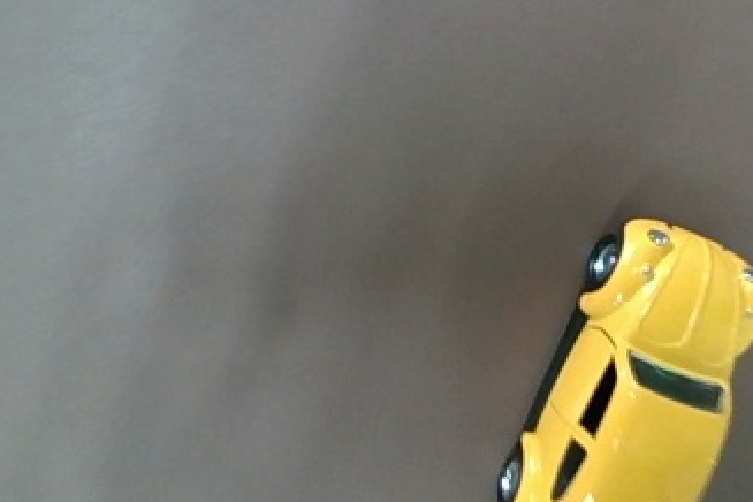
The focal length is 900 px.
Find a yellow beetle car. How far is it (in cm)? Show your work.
Pixel: (622, 436)
Opposite edges: (545, 381), (719, 453)
Size in pixels = sqrt((719 - 545)^2 + (453 - 381)^2) = 188 px
True size: about 5.2 cm
Depth = focal length * true size / size in pixels = 900 * 5.2 / 188 = 24.9 cm
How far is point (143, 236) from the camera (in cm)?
24.0
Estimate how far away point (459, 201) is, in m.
0.254
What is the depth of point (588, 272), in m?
0.260
